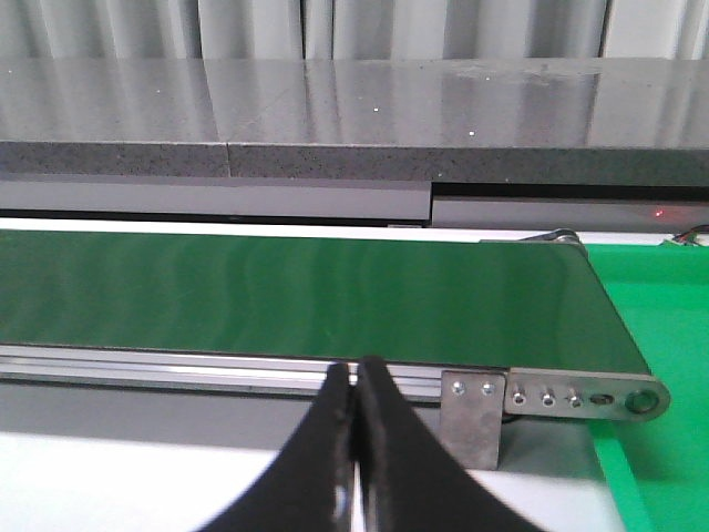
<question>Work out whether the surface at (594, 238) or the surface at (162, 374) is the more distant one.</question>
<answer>The surface at (594, 238)</answer>
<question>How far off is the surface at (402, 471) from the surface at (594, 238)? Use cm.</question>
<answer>Roughly 53.9 centimetres</answer>
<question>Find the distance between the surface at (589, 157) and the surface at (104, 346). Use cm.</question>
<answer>Roughly 45.7 centimetres</answer>
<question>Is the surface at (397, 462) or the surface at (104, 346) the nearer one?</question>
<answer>The surface at (397, 462)</answer>
